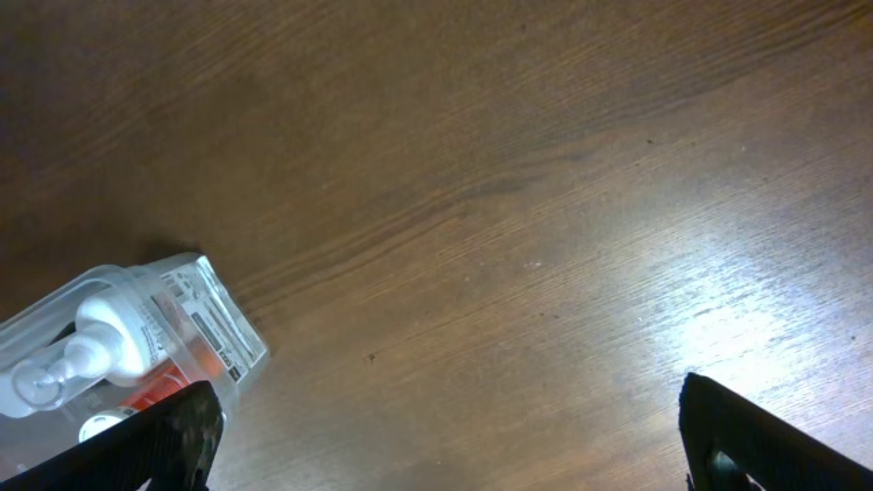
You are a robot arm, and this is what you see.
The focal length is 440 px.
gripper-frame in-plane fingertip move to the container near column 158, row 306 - 17.3 centimeters to the left / 7.9 centimeters down
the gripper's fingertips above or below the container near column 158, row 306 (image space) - below
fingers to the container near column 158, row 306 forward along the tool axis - 16.2 centimeters
